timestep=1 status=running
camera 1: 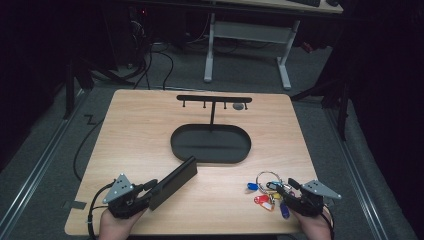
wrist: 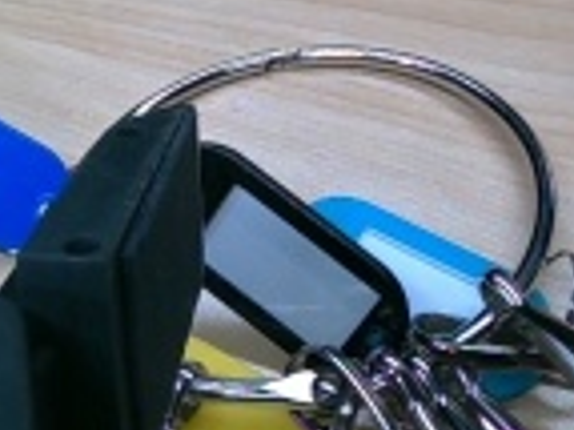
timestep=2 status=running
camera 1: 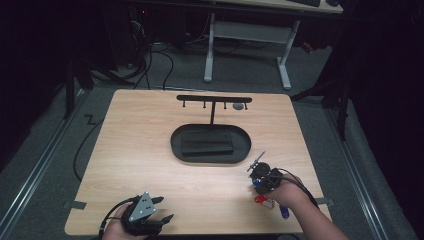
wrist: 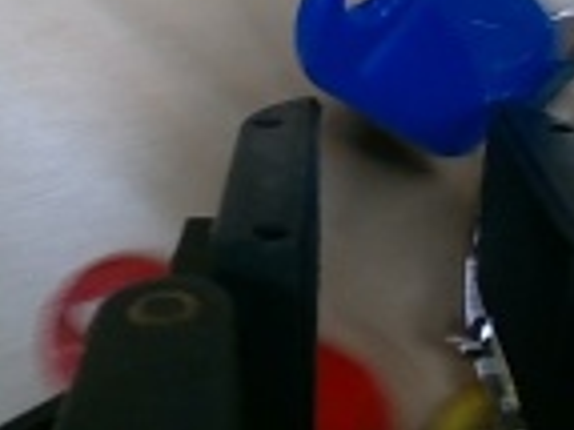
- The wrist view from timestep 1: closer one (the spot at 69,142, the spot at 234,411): the spot at 234,411
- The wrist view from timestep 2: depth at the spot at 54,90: 10.7 cm
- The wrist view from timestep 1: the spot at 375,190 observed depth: 16.1 cm
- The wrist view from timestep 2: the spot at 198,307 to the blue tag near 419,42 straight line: 3.7 cm
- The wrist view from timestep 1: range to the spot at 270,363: 14.4 cm
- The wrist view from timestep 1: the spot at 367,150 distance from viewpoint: 16.7 cm
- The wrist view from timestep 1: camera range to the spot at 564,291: 14.0 cm
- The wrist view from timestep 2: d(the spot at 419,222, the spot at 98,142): 4.3 cm
